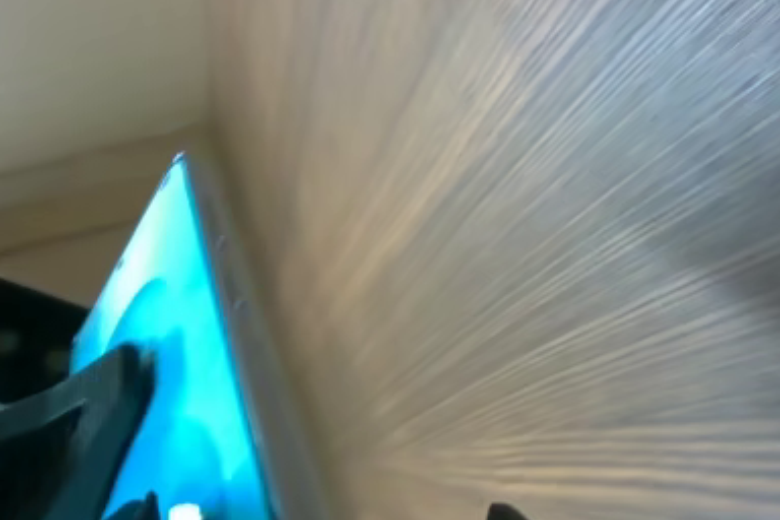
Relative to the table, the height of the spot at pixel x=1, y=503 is 7.4 inches.
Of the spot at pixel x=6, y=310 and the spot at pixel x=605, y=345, the spot at pixel x=6, y=310 is higher.
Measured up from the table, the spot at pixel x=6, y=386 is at 7.6 inches.
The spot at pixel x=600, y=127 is 0.0 inches above the table.
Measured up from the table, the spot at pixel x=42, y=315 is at 7.0 inches.
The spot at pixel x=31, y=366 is 7.3 inches above the table.
